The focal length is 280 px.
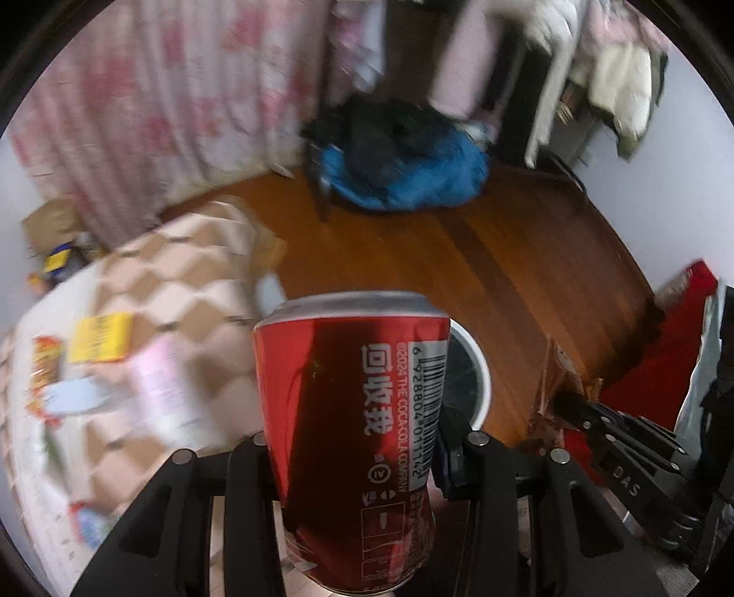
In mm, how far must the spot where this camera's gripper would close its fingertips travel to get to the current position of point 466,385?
394

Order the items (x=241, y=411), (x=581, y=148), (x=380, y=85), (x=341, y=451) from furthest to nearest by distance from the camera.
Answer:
(x=581, y=148), (x=380, y=85), (x=241, y=411), (x=341, y=451)

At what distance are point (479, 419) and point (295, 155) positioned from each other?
111.7cm

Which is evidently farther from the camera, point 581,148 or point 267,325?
point 581,148

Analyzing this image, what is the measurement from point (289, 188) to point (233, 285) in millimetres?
800

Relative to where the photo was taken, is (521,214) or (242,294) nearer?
(242,294)

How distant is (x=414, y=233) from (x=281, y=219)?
44.4 cm

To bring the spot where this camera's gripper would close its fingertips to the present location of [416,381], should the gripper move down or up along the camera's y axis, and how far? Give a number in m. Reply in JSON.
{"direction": "up", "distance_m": 0.017}

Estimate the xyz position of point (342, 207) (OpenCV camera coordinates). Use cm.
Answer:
(-9.1, -35.4, 91.6)

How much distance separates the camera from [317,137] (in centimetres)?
81.1

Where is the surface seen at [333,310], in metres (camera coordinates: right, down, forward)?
(-0.008, 0.000, 0.065)

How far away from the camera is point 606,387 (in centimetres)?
74.1

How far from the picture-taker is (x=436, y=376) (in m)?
0.073

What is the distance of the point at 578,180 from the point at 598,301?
697 millimetres

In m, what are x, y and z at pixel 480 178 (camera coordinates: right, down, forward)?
(0.402, -0.480, 0.884)

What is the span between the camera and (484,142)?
2.626ft

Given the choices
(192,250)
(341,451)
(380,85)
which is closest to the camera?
(341,451)

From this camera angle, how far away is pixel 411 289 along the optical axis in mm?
805

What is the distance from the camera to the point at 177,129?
643 mm

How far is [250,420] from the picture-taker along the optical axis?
0.211 metres

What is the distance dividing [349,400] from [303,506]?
0.036 metres

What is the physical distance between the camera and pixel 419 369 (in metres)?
0.068

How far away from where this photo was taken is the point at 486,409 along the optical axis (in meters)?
0.404

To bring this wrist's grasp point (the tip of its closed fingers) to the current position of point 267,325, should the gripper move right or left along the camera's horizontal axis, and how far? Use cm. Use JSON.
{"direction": "left", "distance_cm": 2.5}

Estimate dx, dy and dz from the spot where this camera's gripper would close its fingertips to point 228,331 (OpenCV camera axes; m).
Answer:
(-0.133, -0.016, 0.112)

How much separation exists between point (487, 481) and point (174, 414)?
0.837ft

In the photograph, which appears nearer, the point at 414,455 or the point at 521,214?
the point at 414,455
